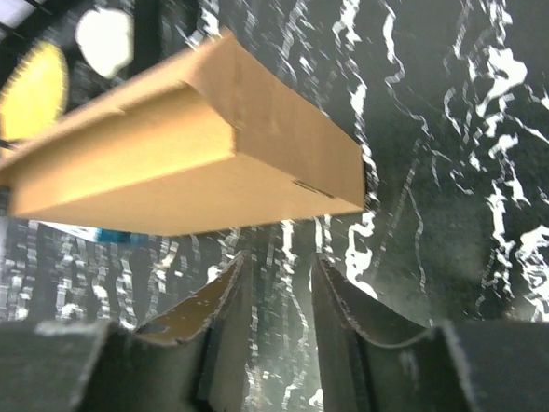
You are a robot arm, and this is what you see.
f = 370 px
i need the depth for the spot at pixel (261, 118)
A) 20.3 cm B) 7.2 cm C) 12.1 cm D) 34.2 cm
A
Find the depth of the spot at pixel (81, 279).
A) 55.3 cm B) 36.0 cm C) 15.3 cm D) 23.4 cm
A
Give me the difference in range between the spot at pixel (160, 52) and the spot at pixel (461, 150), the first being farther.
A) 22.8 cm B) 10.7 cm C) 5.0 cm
A
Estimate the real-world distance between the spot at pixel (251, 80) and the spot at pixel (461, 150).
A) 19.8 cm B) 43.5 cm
A
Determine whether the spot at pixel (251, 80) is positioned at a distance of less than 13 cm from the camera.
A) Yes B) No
B
